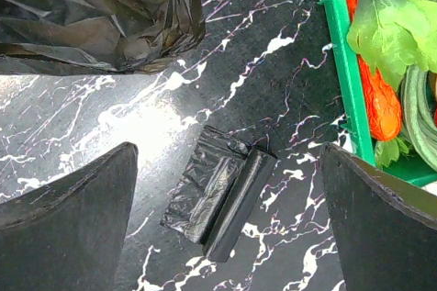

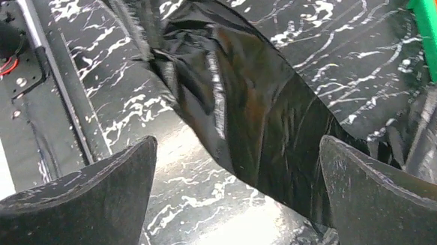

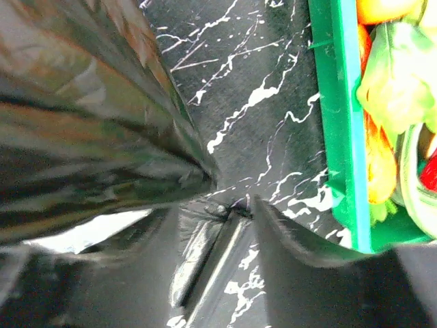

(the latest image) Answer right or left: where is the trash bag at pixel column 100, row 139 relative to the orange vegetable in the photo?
Left.

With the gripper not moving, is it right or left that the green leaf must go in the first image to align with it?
Left.

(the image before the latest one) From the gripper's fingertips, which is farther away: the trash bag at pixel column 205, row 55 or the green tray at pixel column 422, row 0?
The green tray.

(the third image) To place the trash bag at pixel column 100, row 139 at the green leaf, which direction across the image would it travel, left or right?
Right.

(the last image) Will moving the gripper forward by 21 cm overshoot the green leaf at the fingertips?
Yes.

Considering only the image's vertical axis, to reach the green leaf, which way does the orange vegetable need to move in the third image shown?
Down.

